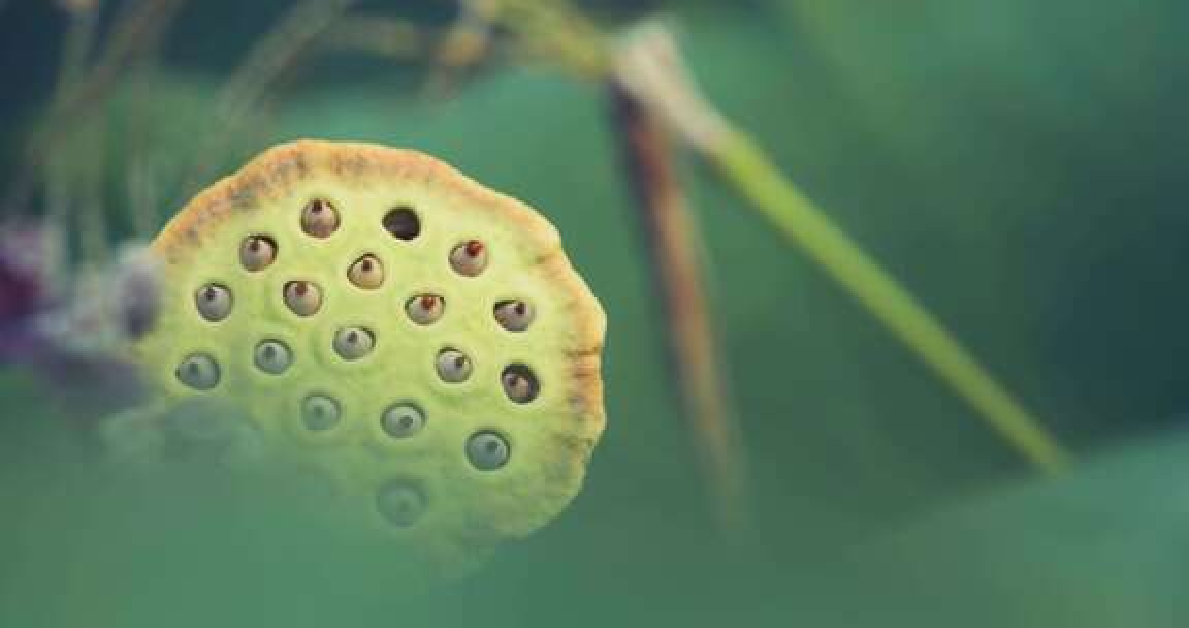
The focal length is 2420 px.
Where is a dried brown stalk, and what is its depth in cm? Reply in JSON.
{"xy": [682, 304], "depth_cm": 63.8}
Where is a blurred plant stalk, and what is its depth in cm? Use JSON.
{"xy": [822, 238], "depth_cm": 63.0}
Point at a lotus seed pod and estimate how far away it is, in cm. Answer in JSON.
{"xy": [389, 339], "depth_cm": 48.2}
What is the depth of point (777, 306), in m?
0.636
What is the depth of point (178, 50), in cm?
64.7
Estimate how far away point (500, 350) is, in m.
0.481
